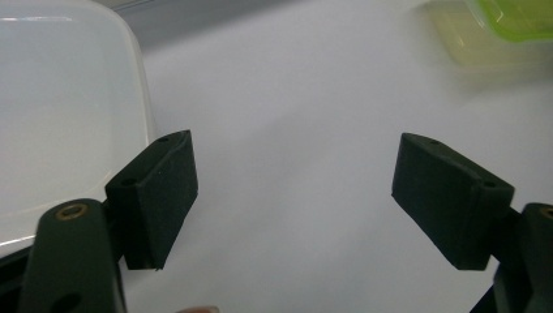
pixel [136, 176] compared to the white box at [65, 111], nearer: pixel [136, 176]
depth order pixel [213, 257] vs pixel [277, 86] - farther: pixel [277, 86]
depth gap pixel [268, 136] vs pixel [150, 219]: 12.4 cm
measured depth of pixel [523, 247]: 6.5 cm
